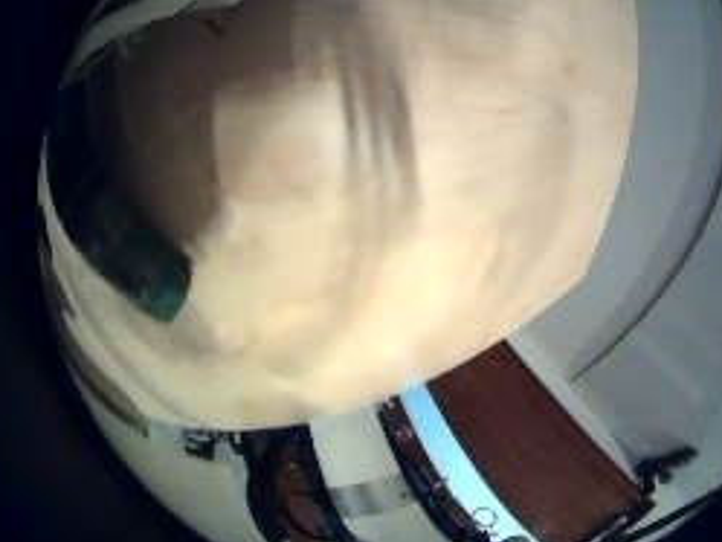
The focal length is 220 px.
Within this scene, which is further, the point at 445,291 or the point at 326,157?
the point at 445,291

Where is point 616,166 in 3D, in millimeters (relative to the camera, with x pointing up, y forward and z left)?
(74, 83, -211)

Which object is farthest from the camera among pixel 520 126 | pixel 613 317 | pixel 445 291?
pixel 613 317

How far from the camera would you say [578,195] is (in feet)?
0.30

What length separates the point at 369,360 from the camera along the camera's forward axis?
0.15 metres

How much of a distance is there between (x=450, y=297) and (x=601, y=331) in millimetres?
1055

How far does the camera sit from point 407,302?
0.374 ft

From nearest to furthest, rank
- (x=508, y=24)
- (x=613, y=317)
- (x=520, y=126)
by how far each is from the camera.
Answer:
(x=508, y=24)
(x=520, y=126)
(x=613, y=317)

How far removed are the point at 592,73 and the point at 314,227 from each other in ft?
0.53

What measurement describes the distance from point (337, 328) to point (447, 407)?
1.47 meters

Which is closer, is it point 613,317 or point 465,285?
point 465,285

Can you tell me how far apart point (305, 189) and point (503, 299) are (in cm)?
15.5

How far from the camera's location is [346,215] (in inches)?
2.94

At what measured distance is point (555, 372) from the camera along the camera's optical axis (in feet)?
3.08

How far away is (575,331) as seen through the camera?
2.356 feet

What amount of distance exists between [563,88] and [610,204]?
0.557 ft

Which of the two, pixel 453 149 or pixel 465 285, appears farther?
pixel 465 285

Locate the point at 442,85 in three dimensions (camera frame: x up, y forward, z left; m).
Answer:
(0.057, 0.048, -0.022)

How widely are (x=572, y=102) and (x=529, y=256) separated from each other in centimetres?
10.2

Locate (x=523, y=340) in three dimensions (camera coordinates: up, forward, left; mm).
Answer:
(-516, 1150, -980)

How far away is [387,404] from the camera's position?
0.35 meters

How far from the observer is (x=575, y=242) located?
130 millimetres

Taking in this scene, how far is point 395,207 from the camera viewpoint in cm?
7.6
